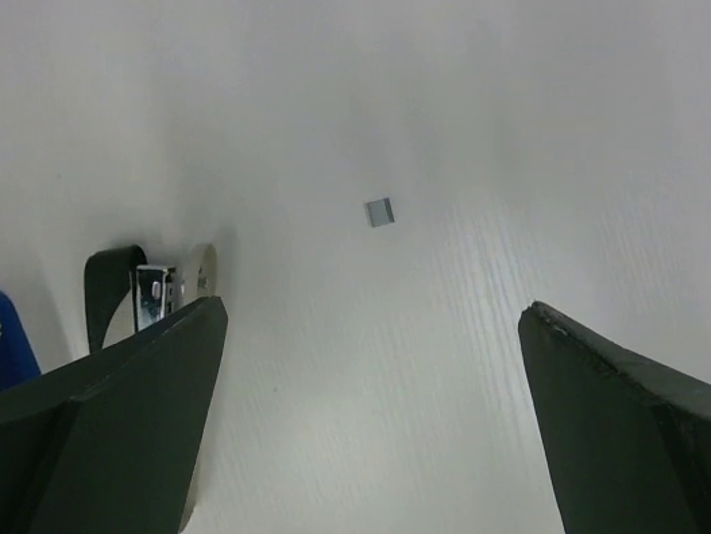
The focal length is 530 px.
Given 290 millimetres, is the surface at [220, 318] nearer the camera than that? Yes.
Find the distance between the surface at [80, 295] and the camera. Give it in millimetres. About 296 millimetres.
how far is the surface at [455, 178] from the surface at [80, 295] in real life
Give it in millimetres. About 224 millimetres.
